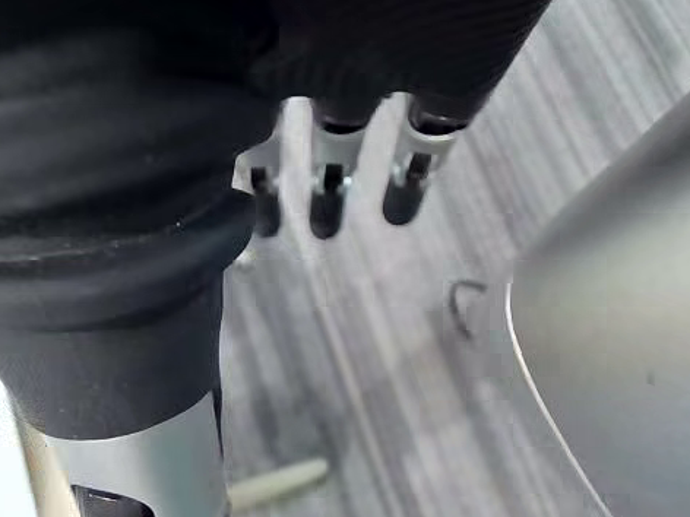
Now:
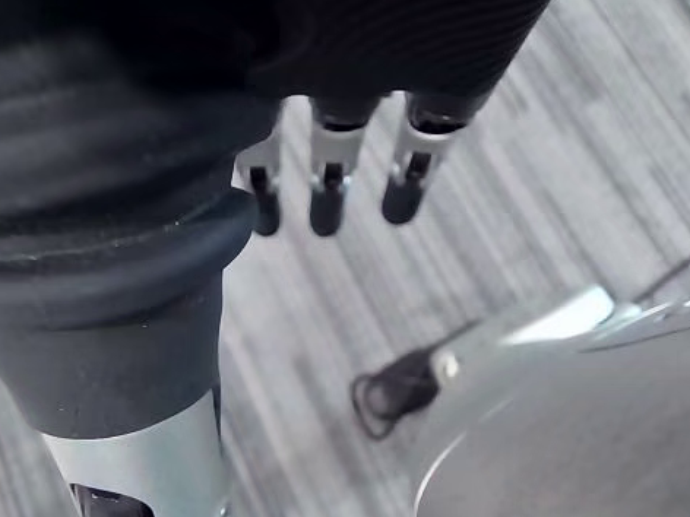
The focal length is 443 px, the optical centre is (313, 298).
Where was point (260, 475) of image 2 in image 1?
[378, 418]
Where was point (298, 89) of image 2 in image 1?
on the gripper
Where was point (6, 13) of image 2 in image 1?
on the gripper
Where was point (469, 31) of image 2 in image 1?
on the gripper
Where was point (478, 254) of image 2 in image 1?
hidden
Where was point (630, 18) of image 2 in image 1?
out of view
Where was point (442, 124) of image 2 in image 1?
on the gripper
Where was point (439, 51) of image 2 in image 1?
on the gripper
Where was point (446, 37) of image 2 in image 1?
on the gripper
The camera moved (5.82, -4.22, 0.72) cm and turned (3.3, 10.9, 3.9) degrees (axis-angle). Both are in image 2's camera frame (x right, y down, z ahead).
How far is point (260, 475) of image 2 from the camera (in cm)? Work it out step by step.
In image 1: (378, 418)
Lens distortion: small
Without the rotation = (378, 418) rotated by (-3.3, -10.9, -3.9) degrees = (303, 442)
Shift in x = 303 - 260 = 43 px
Pixels from centre = 303 - 313 = -10 px
Depth = (focal length * move right - pixels from centre * move ahead) / shift = (443 * 5.82 - (-10) * 0.72) / 43 = (2578.26 - (-7.2)) / 43 = 2585.46 / 43 = 60.1 cm
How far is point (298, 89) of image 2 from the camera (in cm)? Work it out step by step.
In image 1: it moves with the camera, so can't triangulate
Depth by eye: about 7.4 cm
